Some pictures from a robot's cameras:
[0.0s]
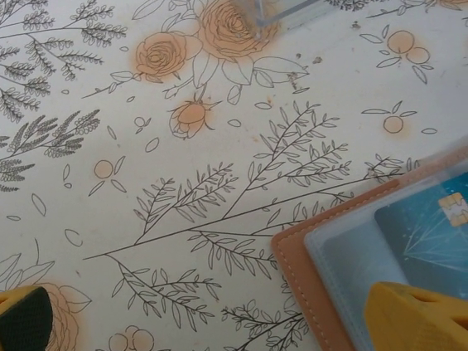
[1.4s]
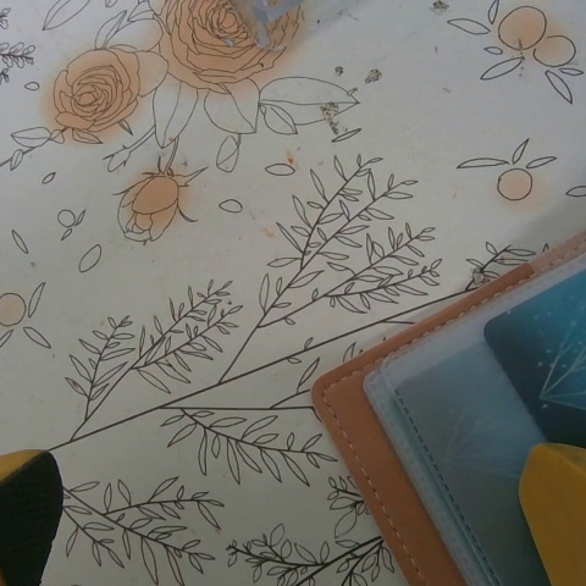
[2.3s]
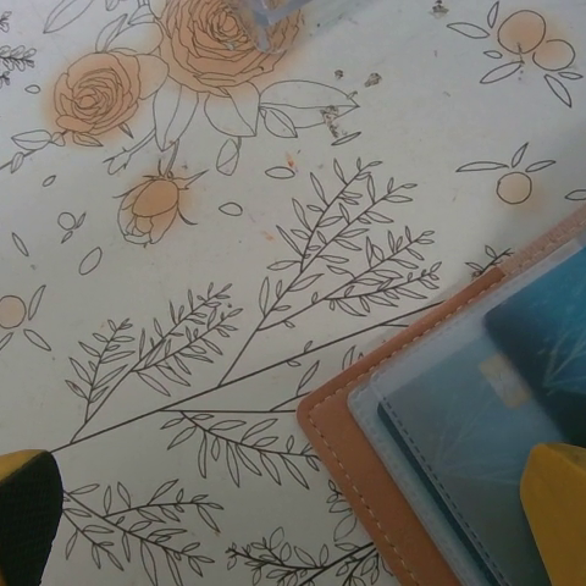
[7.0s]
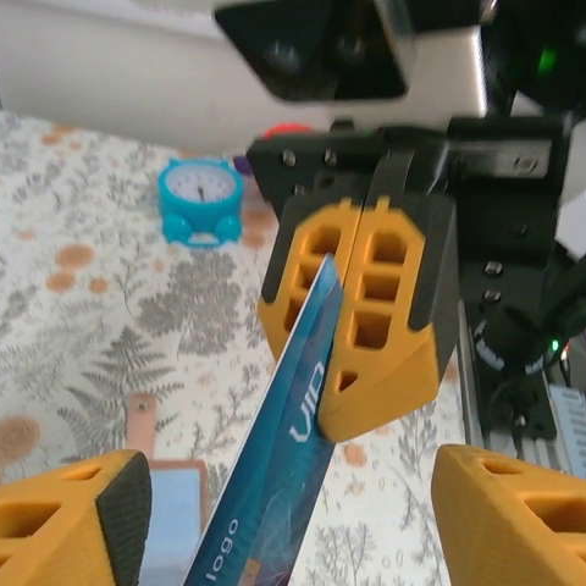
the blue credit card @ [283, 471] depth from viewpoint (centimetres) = 11.0
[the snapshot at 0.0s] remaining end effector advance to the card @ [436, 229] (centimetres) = 3.2
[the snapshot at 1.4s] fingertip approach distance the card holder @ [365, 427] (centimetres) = 1.6
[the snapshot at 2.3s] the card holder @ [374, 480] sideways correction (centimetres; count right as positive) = 1.9
